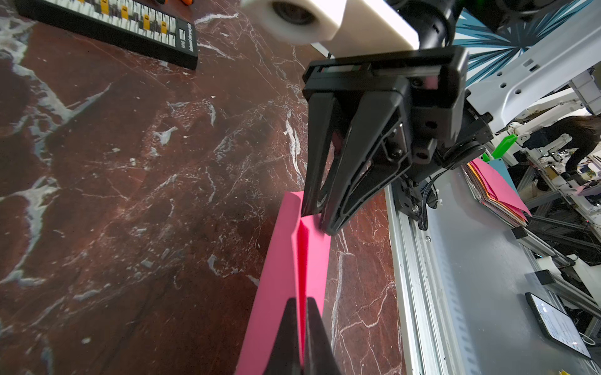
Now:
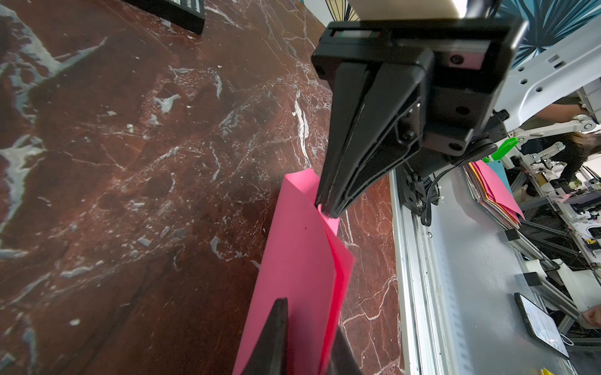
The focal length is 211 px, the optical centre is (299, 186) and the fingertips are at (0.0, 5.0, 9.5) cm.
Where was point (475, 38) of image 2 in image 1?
[429, 64]
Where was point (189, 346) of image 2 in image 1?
[189, 359]
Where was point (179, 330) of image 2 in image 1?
[179, 344]
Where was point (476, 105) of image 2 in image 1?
[441, 119]
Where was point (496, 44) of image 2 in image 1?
[445, 68]
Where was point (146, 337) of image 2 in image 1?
[149, 351]
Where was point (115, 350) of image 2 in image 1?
[122, 365]
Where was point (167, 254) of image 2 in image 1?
[167, 274]
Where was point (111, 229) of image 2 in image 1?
[117, 254]
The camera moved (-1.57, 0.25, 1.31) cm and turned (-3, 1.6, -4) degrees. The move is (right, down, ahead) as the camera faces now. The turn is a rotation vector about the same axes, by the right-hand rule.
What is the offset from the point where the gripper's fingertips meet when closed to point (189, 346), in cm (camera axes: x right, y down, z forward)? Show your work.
Same point in image 1: (189, 359)
Lens distortion: small
Without the rotation = (189, 359) rotated by (3, -1.6, 4) degrees = (175, 336)
Parallax in x = 175 - 189 = -14 px
Pixels from centre = 175 - 299 = -124 px
Depth = (focal length · move right - pixels from centre · move ahead) / parallax = (211 · (-1.57) - (-124) · 1.31) / (-14) = (-331.27 - (-162.44)) / (-14) = -168.83 / (-14) = 12.1 cm
Right of the camera ≈ -6.4 cm
Down from the camera ≈ 8.6 cm
Offset = (right, down, depth) - fingertips = (-6.4, 8.6, 12.1) - (0.0, 5.0, 9.5) = (-6.4, 3.6, 2.6) cm
Would the fingertips close on that exact spot? no
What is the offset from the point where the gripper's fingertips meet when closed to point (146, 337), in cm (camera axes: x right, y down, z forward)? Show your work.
Same point in image 1: (149, 351)
Lens distortion: small, but non-square pixels can throw off triangulation
Depth ≈ 11.6 cm
Right of the camera ≈ -8.5 cm
Down from the camera ≈ 7.8 cm
Offset = (right, down, depth) - fingertips = (-8.5, 7.8, 11.6) - (0.0, 5.0, 9.5) = (-8.5, 2.8, 2.1) cm
Would the fingertips close on that exact spot? no
